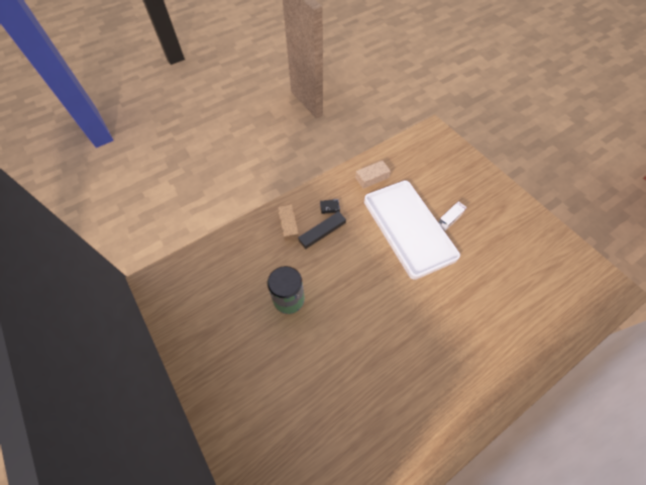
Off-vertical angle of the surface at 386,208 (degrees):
90
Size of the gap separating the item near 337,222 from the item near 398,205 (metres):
0.075
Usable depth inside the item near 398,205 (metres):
0.017
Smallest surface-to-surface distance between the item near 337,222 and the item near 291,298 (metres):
0.101
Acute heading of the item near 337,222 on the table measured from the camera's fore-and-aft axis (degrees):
53
